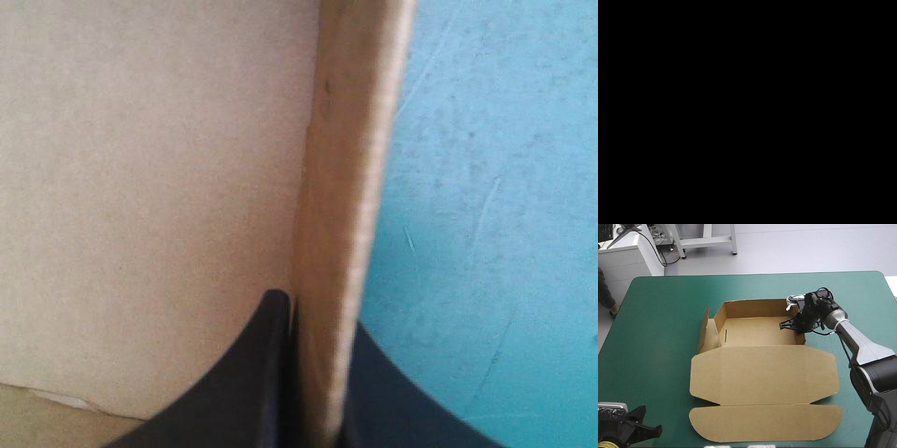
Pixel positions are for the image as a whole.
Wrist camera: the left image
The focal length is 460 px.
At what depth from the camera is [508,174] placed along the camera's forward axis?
0.153 meters

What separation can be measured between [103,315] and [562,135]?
0.168 m

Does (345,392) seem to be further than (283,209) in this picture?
No

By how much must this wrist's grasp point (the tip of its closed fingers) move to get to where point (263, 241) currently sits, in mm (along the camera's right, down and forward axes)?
(-13, -18, 37)

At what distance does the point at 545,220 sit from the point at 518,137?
29mm

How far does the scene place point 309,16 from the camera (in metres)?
0.147

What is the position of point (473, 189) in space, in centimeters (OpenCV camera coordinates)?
(5.9, -0.4, 15.5)

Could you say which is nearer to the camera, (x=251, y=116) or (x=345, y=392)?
(x=345, y=392)

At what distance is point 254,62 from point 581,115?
0.348ft

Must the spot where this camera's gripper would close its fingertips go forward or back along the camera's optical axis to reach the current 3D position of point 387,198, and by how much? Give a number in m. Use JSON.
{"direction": "forward", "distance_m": 0.035}

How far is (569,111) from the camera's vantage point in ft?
0.488

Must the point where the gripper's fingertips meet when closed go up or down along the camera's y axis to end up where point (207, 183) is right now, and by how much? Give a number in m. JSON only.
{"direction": "up", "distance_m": 0.039}

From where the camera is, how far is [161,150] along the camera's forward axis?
0.156m

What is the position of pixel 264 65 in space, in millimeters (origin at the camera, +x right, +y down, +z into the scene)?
(-11, -45, 150)

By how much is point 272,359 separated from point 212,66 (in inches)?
3.98

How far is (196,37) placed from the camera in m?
0.150

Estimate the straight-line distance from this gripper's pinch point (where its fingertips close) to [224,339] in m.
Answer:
0.057

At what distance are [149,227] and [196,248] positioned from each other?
0.018 meters

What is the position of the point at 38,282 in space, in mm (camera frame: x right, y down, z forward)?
(-93, 29, 167)

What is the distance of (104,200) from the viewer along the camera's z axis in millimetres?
161

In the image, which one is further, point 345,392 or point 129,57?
point 129,57

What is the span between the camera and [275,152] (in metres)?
0.154

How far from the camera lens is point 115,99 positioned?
0.506ft

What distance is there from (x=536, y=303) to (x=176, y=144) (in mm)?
134

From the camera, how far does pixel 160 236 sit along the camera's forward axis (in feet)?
0.531
